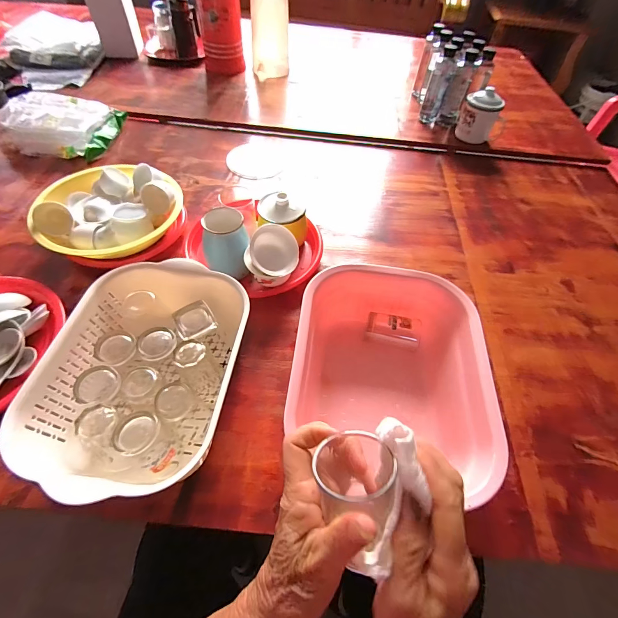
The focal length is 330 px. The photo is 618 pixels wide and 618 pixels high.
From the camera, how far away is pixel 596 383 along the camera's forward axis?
50.3cm

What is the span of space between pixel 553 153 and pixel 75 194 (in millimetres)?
1149

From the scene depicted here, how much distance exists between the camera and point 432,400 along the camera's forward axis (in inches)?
18.53

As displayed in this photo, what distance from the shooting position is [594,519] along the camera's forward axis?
16.13 inches

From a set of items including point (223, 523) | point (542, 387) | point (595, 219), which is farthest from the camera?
point (595, 219)

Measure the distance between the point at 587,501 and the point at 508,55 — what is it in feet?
5.246

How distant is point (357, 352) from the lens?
1.722ft

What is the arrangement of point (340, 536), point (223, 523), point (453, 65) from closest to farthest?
point (340, 536), point (223, 523), point (453, 65)

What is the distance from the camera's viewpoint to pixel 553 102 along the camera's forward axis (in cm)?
108.0

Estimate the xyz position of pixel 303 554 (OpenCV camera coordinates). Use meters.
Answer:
(-0.004, 0.154, 0.206)

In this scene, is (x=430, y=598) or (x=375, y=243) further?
(x=375, y=243)

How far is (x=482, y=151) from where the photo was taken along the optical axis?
35.47 inches

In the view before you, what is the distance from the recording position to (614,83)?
5.977 ft

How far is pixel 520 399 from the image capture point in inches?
19.10

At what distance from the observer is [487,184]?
79.8 centimetres

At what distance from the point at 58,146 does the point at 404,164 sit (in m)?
0.841

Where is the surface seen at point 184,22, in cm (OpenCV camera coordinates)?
(-40.6, -93.3, 107.1)

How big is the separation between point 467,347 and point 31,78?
1415 millimetres

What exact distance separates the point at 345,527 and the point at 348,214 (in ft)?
2.140

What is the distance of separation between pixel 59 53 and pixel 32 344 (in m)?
1.067

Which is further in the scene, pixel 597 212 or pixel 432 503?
pixel 597 212

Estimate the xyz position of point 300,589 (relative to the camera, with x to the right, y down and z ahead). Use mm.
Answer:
(-5, 171, 200)
